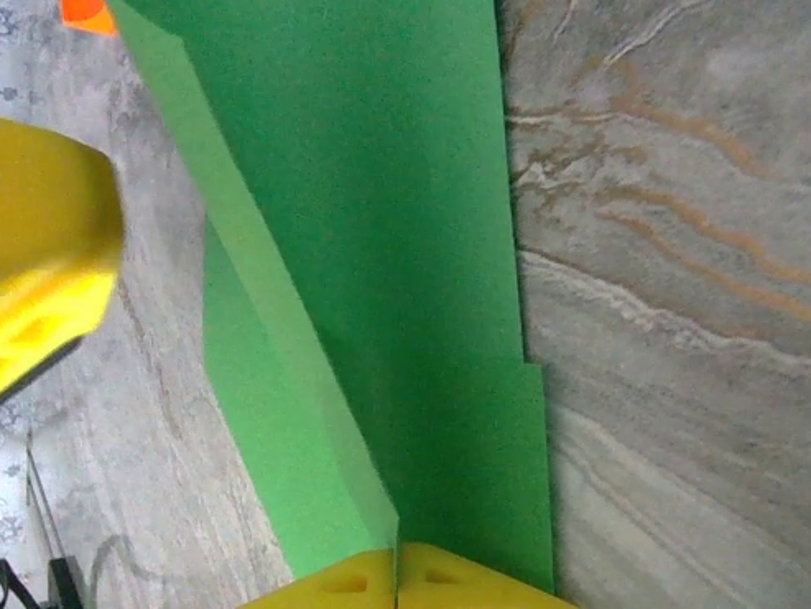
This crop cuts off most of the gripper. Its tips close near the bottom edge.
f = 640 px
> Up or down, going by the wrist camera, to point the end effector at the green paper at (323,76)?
Up
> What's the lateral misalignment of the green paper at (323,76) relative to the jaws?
Left by 1.1 cm
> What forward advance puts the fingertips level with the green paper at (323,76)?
3.9 cm
